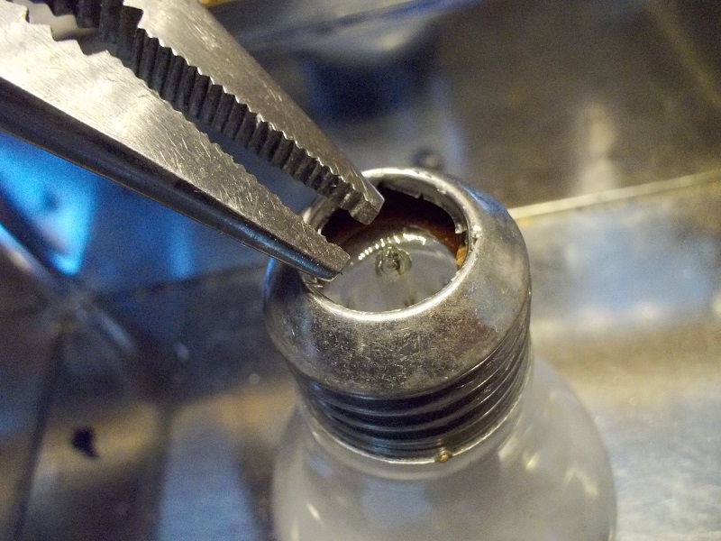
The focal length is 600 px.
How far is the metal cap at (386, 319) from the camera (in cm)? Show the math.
Edges: (399, 168), (401, 460)
True size ≈ 3.0 cm
Apparent size = √((401 − 399)² + (460 − 168)²) = 292 px
Distance = focal length × true size ÷ apparent size = 600 × 3.0 ÷ 292 = 6.2 cm
